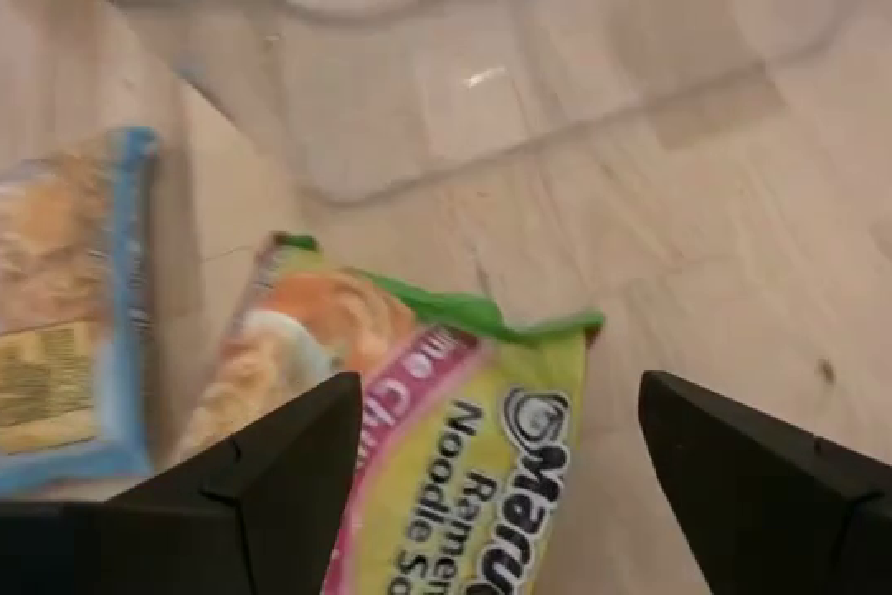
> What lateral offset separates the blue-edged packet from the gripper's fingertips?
Left by 15.4 centimeters.
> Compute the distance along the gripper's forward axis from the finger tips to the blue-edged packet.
7.0 centimeters.
